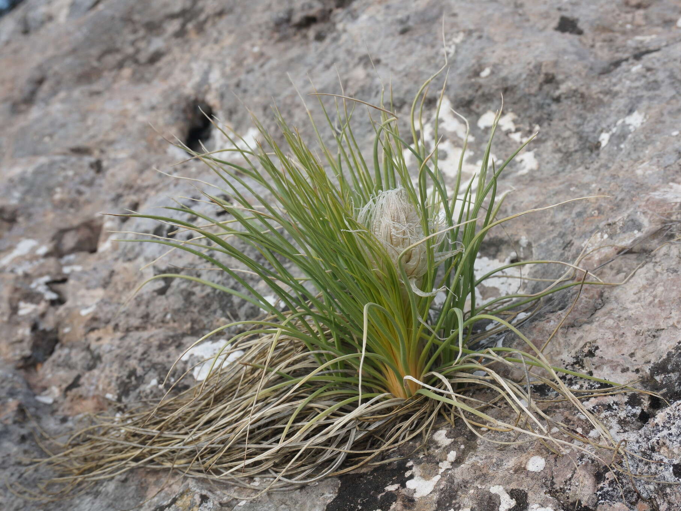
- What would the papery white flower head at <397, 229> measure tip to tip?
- about 6.3 centimeters
